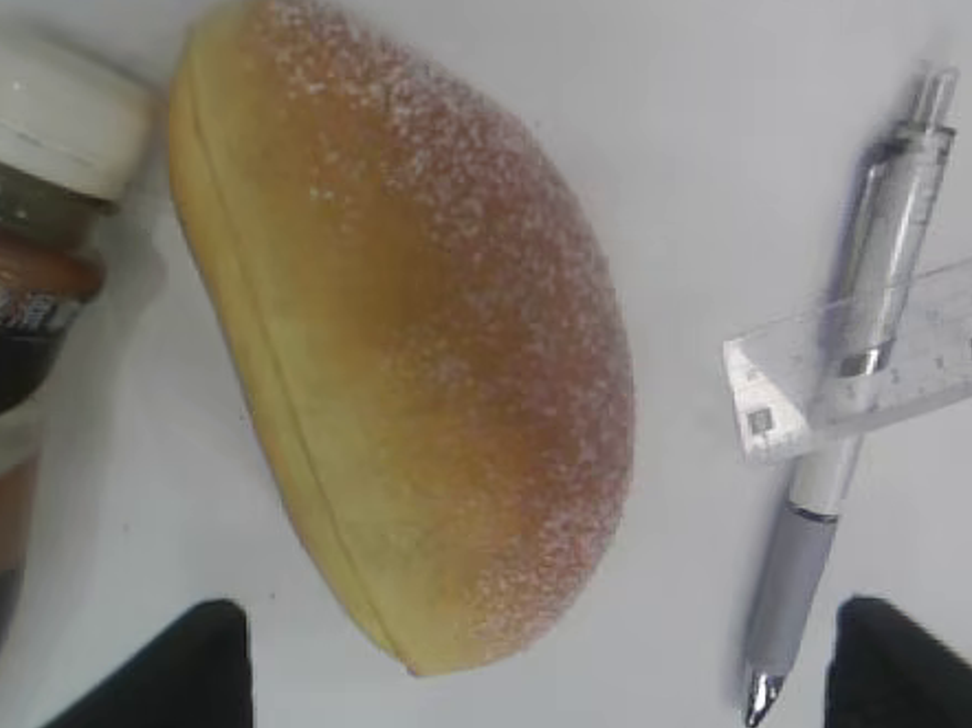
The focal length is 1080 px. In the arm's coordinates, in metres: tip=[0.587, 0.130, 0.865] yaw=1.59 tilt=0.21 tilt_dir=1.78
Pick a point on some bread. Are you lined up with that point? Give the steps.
Bread: at (401, 262)
Where the gripper would land: (478, 514)
Gap right in the image: about -0.009 m
Gap up in the image: about 0.038 m
Image right, in the arm's axes = (cos(yaw), sin(yaw)) = (cos(1.59), sin(1.59)) = (-0.019, 1.000)
Image up, in the arm's axes = (-sin(yaw), cos(yaw)) = (-1.000, -0.019)
Move = gap right * image right + gap up * image up = -0.009 * (-0.019, 1.000) + 0.038 * (-1.000, -0.019) = (-0.038, -0.010) m
New position = tip + move = (0.587, 0.130) + (-0.038, -0.010) = (0.549, 0.120) m
Length of the move = sqrt((-0.038)^2 + (-0.010)^2) = 0.039 m
Lined up (within 0.02 m)? 0.039 >= 0.02, so no
